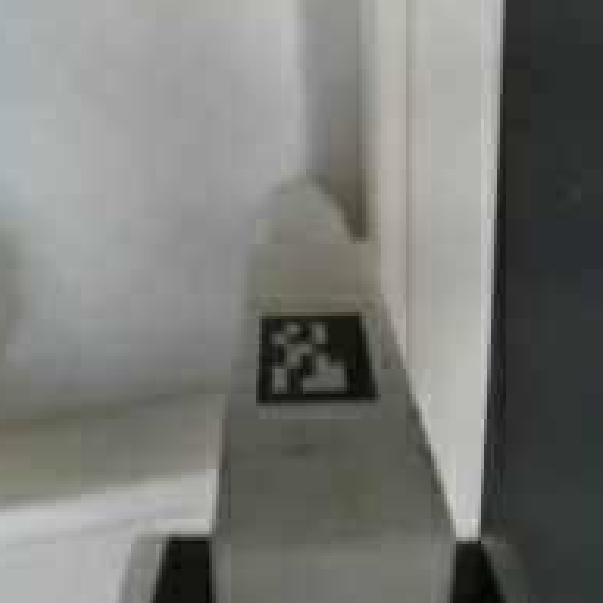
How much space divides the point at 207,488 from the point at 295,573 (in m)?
0.081

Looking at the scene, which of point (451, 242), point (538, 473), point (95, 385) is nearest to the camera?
point (451, 242)

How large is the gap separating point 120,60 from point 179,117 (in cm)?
1.8

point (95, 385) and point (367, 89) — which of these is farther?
point (95, 385)

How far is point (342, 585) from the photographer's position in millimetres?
64

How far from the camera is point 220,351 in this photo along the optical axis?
0.157m

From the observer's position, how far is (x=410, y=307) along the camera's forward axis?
131mm

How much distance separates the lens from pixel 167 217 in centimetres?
14.6

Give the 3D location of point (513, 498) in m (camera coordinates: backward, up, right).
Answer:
(-0.182, -0.040, 0.077)

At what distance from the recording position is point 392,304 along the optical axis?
0.131 metres

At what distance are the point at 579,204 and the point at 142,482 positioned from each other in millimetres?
142

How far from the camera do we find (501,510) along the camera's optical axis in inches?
7.18

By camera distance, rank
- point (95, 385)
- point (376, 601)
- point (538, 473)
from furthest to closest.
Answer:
point (538, 473) → point (95, 385) → point (376, 601)

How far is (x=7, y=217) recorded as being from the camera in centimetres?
14.2

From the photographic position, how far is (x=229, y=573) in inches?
2.44

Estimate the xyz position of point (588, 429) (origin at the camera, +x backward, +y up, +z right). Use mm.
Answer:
(-178, -26, 101)

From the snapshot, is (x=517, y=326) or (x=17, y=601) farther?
(x=517, y=326)

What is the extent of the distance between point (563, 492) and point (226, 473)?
0.158 m

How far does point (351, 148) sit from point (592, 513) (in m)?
0.123

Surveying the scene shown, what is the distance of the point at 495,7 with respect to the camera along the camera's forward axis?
0.379ft

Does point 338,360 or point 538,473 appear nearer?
point 338,360

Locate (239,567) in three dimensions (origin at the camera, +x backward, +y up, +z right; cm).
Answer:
(-6.2, -1.9, -0.8)

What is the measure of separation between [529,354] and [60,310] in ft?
0.499
